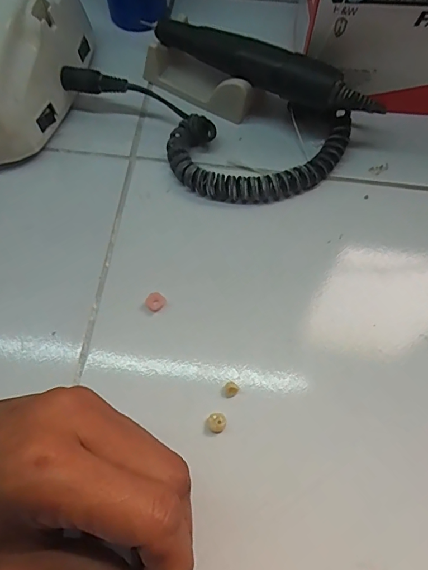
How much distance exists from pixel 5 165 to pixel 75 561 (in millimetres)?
248

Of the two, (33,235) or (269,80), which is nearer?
(269,80)

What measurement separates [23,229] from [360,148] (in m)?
0.28

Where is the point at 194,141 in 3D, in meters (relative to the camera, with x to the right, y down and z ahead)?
(-0.014, -0.102, 0.307)

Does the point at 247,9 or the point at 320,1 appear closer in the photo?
the point at 320,1

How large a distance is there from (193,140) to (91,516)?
24.3cm

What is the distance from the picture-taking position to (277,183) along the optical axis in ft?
0.95

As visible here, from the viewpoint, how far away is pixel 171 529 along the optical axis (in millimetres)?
155

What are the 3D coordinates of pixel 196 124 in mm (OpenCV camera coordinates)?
(-12, -113, 303)

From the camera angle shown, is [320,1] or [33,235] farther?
[33,235]

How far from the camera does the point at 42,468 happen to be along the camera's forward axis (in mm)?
149

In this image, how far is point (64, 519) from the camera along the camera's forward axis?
0.492 ft

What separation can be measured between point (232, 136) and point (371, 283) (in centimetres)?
49.5

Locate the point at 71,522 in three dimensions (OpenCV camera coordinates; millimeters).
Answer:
(-50, 83, 151)

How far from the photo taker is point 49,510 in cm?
14.9

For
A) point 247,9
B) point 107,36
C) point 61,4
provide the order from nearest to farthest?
1. point 61,4
2. point 107,36
3. point 247,9

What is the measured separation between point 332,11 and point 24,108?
0.661 feet

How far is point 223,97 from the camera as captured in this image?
0.31m

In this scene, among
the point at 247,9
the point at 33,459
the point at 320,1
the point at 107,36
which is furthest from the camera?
the point at 247,9

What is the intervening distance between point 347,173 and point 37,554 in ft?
0.94

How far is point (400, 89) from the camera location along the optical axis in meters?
0.30

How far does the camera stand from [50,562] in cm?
16.9

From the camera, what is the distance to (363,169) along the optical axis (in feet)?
1.01
